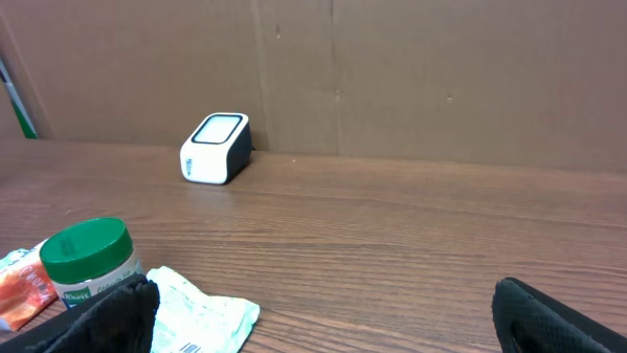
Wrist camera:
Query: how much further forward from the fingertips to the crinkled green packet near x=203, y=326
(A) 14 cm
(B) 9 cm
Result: A
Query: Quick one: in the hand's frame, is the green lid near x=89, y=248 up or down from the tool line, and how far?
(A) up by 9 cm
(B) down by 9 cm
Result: B
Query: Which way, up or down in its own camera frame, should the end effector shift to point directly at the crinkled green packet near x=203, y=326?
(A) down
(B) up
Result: A
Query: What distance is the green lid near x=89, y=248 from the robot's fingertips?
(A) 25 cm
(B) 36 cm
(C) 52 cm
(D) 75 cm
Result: A
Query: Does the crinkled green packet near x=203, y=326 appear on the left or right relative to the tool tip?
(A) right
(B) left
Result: B
